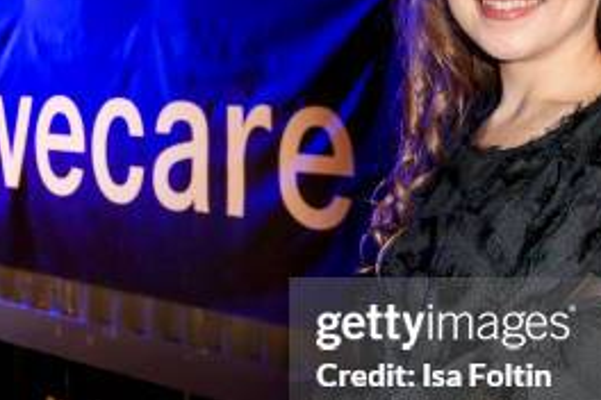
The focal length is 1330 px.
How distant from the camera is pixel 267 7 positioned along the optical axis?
4.00 meters

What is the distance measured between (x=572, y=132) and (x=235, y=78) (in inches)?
115

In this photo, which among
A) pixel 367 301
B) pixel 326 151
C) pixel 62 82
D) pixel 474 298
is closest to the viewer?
pixel 474 298

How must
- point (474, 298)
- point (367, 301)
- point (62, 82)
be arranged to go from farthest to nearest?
point (62, 82), point (367, 301), point (474, 298)

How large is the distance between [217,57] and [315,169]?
52 cm

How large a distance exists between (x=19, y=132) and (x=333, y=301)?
1.58m

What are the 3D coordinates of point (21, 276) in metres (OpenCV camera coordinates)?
(-1.11, 0.31, 5.22)

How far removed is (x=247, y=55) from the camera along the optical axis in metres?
4.08

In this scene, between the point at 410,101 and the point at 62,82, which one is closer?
the point at 410,101

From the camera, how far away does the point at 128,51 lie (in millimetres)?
4472

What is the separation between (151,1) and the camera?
172 inches

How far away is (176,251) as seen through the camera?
172 inches

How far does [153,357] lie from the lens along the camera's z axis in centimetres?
476

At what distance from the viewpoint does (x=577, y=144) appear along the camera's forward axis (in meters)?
1.24

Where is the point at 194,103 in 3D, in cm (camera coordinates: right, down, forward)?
(-34, -31, 427)

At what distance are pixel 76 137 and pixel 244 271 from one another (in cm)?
93

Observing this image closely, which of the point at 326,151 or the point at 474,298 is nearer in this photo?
the point at 474,298

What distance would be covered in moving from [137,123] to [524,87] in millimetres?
3143

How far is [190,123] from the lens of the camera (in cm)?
429

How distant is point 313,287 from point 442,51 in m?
2.39

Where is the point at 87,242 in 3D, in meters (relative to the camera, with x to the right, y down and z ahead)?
(-0.76, 0.15, 4.69)

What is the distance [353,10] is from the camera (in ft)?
12.4

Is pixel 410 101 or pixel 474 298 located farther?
pixel 410 101
